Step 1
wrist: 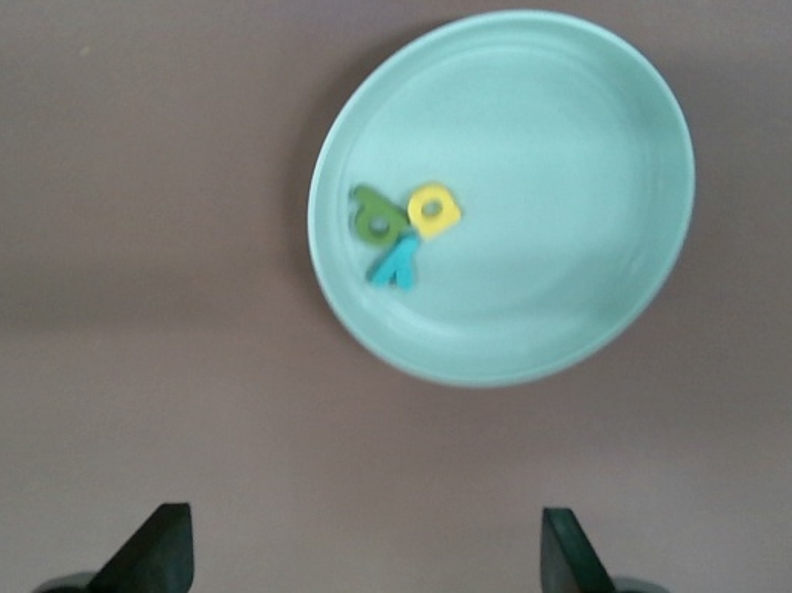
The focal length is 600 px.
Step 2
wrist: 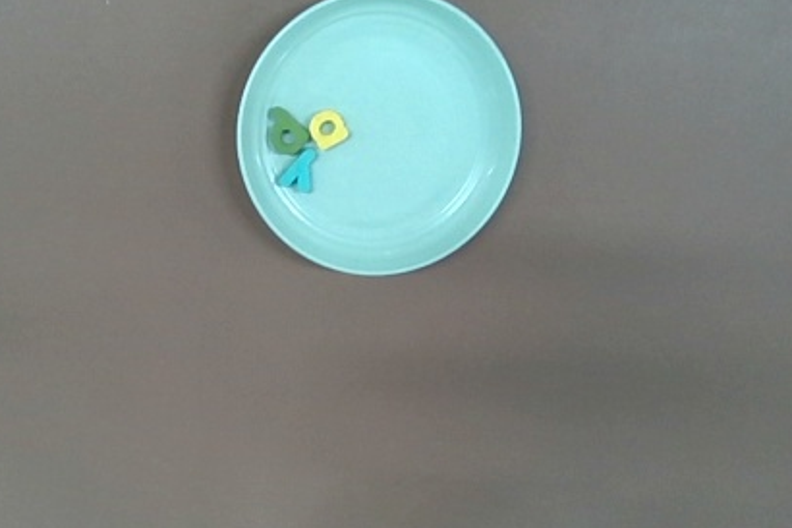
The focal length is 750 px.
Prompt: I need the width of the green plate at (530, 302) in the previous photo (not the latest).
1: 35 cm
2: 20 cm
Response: 2

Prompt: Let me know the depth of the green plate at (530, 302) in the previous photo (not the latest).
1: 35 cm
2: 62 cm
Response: 1

